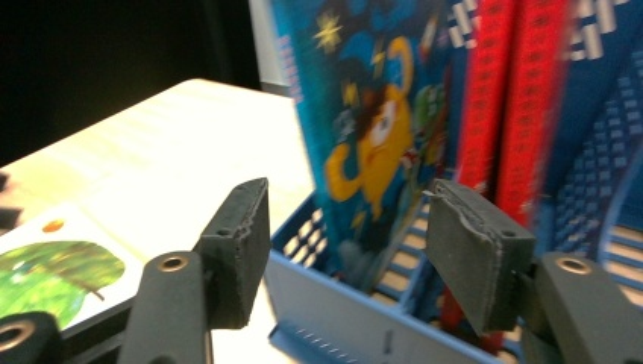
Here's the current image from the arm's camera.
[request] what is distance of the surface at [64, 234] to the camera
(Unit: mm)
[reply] Depth: 335 millimetres.
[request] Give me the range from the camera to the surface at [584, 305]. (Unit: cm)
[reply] Approximately 5.4 centimetres.
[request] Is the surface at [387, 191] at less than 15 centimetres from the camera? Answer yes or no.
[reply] No.
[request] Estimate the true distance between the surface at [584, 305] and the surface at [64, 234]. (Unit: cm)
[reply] It's about 41.6 centimetres.
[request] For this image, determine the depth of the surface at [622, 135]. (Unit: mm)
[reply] 204 millimetres, roughly.
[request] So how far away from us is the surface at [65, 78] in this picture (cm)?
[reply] Looks like 126.6 centimetres.
